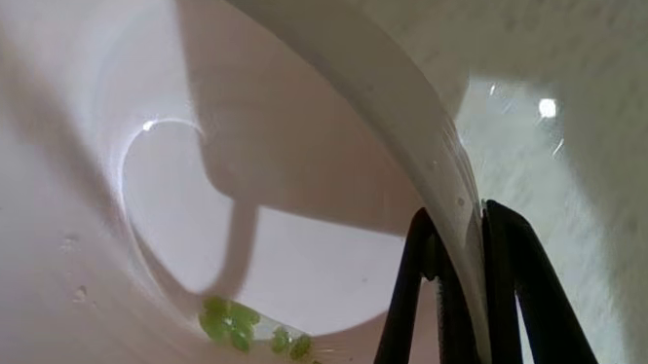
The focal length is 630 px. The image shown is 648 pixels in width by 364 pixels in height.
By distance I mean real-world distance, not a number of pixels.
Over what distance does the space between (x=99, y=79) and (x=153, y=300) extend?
7.0 cm

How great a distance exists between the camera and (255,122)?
171mm

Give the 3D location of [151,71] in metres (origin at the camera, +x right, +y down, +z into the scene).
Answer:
(-0.043, -0.028, 0.171)

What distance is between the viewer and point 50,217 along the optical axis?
0.608 feet

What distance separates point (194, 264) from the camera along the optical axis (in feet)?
0.651

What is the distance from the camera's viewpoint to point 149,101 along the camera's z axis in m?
0.177

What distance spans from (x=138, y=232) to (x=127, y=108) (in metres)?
0.040

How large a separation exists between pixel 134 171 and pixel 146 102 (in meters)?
0.023

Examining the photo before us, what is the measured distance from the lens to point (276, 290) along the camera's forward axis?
7.61 inches

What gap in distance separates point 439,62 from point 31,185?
117 mm

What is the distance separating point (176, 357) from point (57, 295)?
0.127 feet

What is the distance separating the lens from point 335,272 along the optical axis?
182mm

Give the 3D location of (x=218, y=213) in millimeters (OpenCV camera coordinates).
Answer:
(-30, 10, 188)

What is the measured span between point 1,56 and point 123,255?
0.221 feet

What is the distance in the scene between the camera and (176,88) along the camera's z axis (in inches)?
6.82

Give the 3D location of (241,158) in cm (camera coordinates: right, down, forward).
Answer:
(-2.2, -0.6, 17.9)

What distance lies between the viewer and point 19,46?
154 millimetres

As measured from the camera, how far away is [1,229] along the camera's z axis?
0.581 feet
